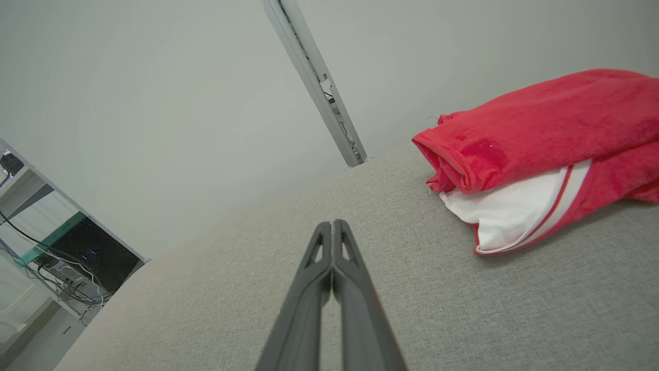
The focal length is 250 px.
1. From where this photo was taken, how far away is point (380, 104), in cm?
Roughly 69.9 centimeters.
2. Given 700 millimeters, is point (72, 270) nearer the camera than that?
No.
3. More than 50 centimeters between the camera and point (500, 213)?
No.
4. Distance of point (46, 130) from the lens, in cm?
Roughly 78.1 centimeters.
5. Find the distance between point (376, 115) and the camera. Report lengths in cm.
Roughly 71.7 centimeters.
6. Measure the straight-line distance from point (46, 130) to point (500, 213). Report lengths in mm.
Roughly 1228 millimeters.
